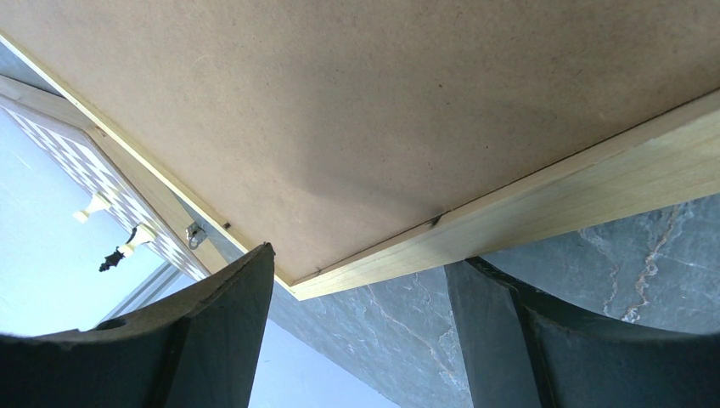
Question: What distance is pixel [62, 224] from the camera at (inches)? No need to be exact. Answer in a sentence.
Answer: Looking through the camera, pixel [62, 224] is about 22 in away.

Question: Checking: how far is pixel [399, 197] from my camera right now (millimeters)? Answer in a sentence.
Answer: Pixel [399, 197] is at a depth of 134 mm.

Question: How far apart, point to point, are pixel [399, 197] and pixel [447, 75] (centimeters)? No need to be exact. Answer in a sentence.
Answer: Taking depth into account, pixel [399, 197] and pixel [447, 75] are 5 cm apart.

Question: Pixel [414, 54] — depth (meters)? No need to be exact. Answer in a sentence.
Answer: The camera sees pixel [414, 54] at a depth of 0.09 m.

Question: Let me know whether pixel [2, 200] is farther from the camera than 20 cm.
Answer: Yes

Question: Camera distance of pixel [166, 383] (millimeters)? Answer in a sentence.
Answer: The camera sees pixel [166, 383] at a depth of 67 mm.

